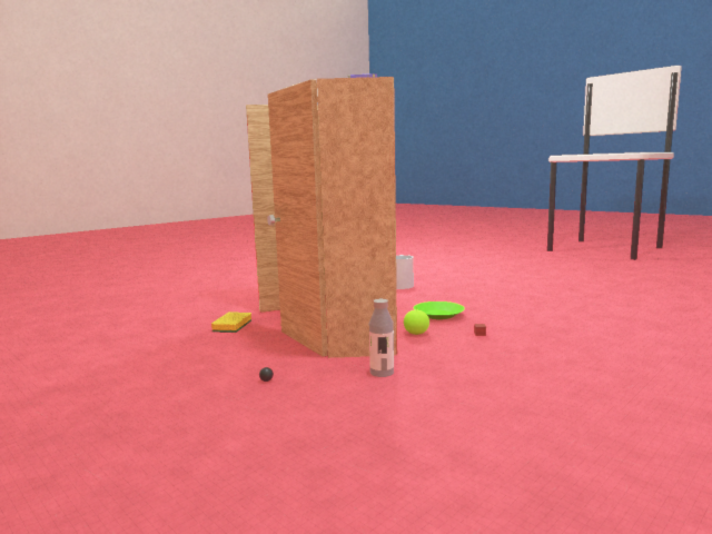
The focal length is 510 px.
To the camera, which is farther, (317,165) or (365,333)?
(365,333)

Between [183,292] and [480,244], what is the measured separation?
1.617 metres

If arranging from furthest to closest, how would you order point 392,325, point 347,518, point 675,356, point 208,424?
point 675,356 → point 392,325 → point 208,424 → point 347,518

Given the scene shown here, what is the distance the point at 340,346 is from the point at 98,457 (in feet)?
1.792

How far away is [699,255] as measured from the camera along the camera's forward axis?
2305mm

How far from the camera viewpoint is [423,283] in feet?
6.288

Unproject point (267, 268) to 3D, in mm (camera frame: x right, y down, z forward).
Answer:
(-270, 5, 1562)

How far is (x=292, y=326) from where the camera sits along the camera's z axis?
131.9cm

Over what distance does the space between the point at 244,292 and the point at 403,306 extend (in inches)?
23.99

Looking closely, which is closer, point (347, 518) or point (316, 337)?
point (347, 518)

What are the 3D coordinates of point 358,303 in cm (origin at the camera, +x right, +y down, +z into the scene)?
(0.6, 8.3, 116.8)

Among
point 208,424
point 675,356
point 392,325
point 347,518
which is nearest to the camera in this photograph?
point 347,518

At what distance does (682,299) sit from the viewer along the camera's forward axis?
1.594 meters

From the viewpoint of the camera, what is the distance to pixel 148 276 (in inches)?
85.93

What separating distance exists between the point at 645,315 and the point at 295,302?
0.988 meters

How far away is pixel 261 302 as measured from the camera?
5.165ft

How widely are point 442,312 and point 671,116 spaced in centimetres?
170.6

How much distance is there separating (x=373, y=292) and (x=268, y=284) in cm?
51.1

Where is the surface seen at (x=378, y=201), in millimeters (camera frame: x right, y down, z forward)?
(50, -143, 1125)

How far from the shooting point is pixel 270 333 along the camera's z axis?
4.538 ft

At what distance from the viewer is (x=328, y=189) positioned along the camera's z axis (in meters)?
1.117

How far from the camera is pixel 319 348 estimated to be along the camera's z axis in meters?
1.199

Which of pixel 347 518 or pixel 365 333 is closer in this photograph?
pixel 347 518
